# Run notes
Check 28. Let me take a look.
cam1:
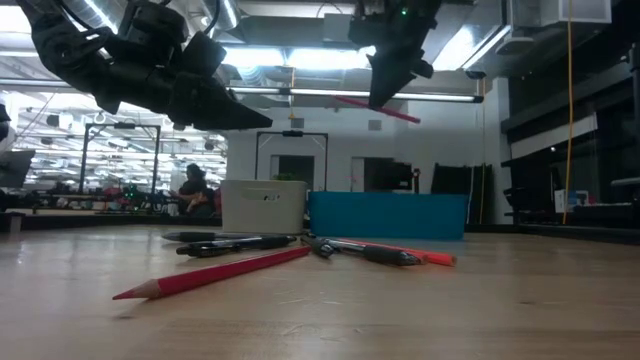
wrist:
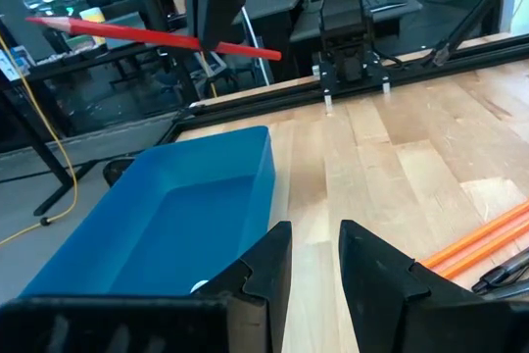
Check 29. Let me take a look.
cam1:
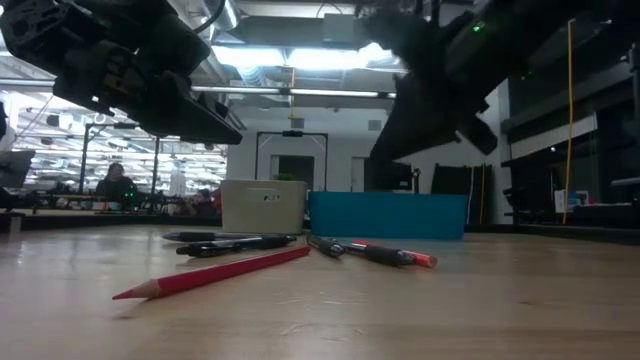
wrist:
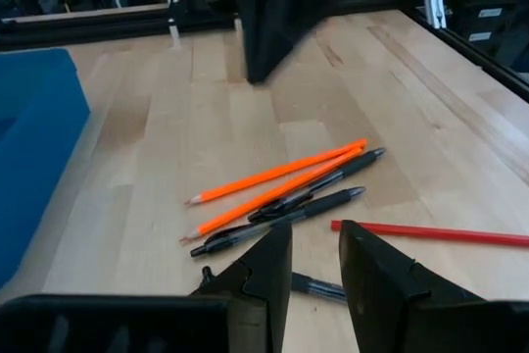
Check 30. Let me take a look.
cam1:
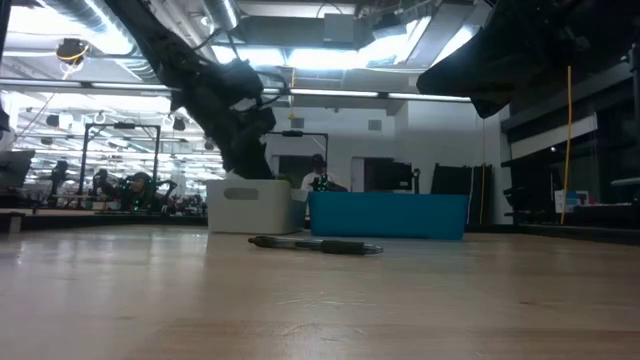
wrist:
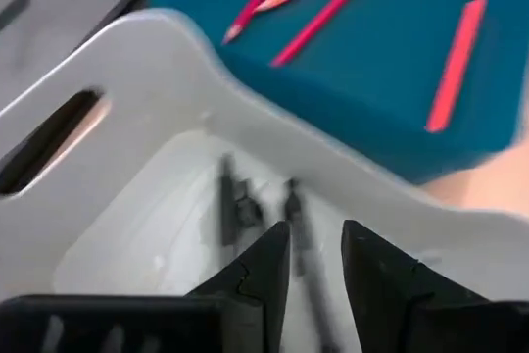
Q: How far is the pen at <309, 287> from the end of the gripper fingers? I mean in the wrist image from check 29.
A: 103 millimetres
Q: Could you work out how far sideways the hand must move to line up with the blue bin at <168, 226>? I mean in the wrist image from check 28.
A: 161 millimetres left
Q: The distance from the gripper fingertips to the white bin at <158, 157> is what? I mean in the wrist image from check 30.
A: 123 millimetres
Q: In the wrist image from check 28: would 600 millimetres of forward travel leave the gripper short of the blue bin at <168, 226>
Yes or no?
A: no
